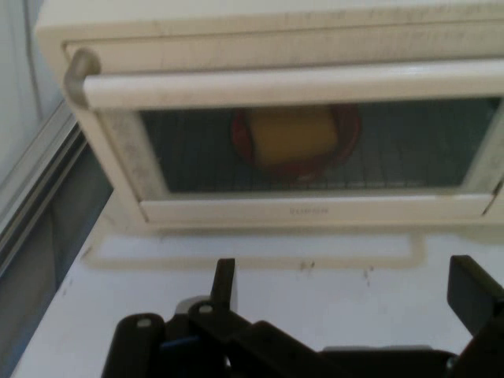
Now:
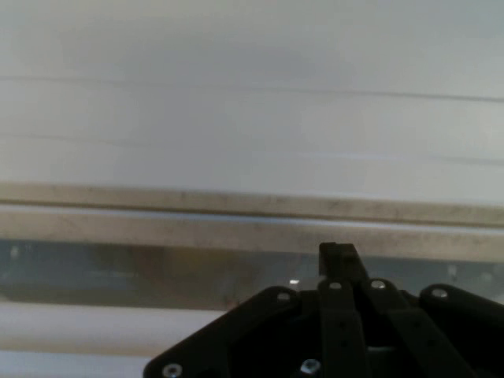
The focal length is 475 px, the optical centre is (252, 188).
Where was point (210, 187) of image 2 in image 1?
[298, 13]
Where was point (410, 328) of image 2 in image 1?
on the gripper
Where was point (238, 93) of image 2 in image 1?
out of view
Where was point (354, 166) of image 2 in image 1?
out of view
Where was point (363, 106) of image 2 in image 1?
out of view
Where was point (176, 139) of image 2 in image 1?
out of view
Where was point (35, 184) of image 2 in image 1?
[206, 22]
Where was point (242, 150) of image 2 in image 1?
out of view
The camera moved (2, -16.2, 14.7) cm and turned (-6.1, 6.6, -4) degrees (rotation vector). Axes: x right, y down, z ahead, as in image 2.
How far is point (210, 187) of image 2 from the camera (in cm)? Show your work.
In image 1: (298, 13)
Lens distortion: small
Corrected for the turn = (298, 13) rotated by (6.1, -6.6, 4) degrees = (258, -44)
Disparity in y = -44 - 187 = -231 px
Pixels from centre = -44 - 188 = -232 px
Depth = (focal length · move down - pixels from centre · move ahead) / disparity = (475 · (-16.2) - (-232) · 14.7) / (-231) = (-7695 - (-3410.4)) / (-231) = -4284.6 / (-231) = 18.5 cm
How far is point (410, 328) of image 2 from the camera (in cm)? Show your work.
In image 1: it moves with the camera, so can't triangulate
Depth ≈ 10.8 cm
